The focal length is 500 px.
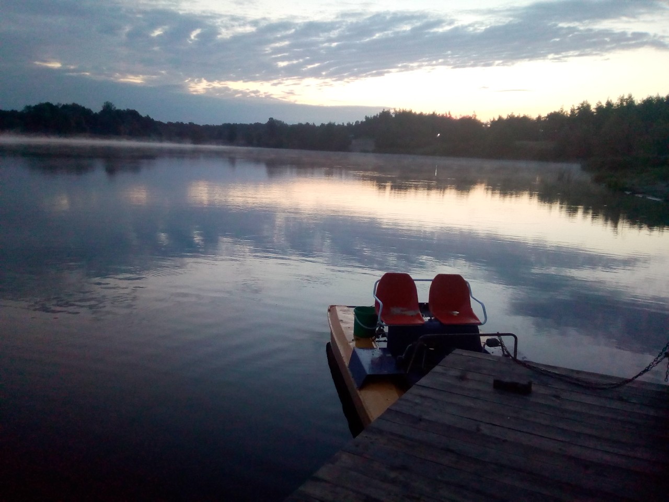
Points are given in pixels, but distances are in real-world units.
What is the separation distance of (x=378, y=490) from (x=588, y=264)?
11934 mm

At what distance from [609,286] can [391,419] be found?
9148mm

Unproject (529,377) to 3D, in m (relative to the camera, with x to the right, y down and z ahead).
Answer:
(1.79, 1.16, 4.55)

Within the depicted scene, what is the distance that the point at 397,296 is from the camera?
6078 mm

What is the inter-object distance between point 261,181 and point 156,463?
28.1 m

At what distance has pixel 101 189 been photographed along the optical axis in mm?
22047

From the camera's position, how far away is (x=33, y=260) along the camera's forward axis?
10195 mm

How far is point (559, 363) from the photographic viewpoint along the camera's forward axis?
6867 mm

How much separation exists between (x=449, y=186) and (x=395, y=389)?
3079cm

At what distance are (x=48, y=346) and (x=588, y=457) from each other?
6.12m

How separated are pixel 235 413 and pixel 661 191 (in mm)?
38459

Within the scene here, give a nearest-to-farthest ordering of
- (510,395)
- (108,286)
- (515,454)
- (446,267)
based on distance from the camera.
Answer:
(515,454) < (510,395) < (108,286) < (446,267)

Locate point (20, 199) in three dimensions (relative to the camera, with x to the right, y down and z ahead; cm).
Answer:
(-1135, -186, 1792)

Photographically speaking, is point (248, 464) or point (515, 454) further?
point (248, 464)

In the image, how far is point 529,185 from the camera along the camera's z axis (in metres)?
39.6

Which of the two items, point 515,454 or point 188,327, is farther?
point 188,327

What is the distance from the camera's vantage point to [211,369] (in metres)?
6.04

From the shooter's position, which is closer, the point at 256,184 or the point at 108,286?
the point at 108,286

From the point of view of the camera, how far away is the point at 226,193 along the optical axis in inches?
919

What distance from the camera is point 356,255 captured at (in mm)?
12047

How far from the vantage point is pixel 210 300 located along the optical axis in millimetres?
8367

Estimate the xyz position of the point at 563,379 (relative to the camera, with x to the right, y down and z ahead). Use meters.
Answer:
(2.08, 1.16, 4.50)

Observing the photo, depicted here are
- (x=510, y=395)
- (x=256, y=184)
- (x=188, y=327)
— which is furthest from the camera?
(x=256, y=184)
